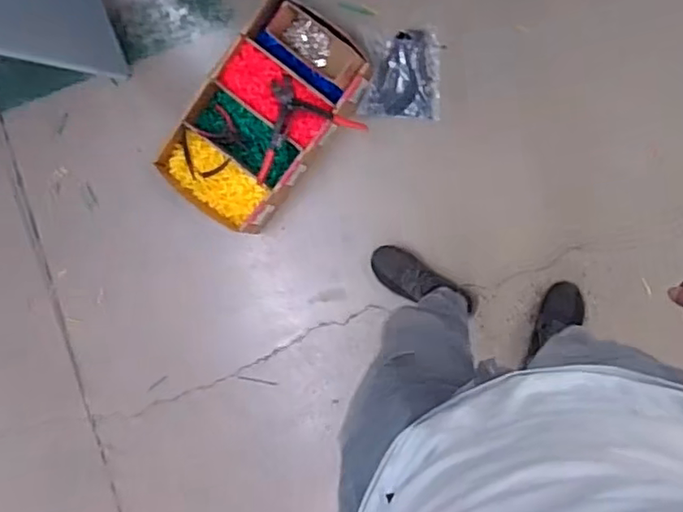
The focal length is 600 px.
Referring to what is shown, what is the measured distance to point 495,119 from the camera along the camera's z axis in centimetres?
141.1

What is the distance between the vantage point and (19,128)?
1.61 meters

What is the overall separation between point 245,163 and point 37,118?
587 millimetres

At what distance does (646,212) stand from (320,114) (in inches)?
31.39

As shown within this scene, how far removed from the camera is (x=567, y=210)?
1.40 m

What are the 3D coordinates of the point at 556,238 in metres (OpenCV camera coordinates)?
(0.523, -0.043, 1.418)

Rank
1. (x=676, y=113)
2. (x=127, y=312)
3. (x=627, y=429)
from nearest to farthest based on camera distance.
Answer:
(x=627, y=429) → (x=676, y=113) → (x=127, y=312)

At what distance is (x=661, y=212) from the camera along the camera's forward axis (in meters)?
1.35

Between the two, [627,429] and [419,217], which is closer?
[627,429]

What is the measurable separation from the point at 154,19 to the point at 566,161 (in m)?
1.07

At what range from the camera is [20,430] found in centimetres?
168.3

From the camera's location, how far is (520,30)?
4.475 feet

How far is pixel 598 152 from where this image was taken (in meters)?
1.37

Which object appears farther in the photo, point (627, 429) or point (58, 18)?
point (58, 18)

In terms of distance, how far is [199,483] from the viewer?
1661 millimetres

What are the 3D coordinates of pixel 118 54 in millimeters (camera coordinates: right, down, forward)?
(-555, -506, 1548)

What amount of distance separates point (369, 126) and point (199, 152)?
16.52 inches

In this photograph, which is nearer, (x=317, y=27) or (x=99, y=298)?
(x=317, y=27)

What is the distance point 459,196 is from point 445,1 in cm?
46.2

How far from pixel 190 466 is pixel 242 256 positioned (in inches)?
23.52

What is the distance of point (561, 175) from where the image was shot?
1398 mm

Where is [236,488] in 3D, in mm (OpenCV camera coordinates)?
(-282, 634, 1662)

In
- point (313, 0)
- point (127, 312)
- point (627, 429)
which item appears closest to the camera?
point (627, 429)
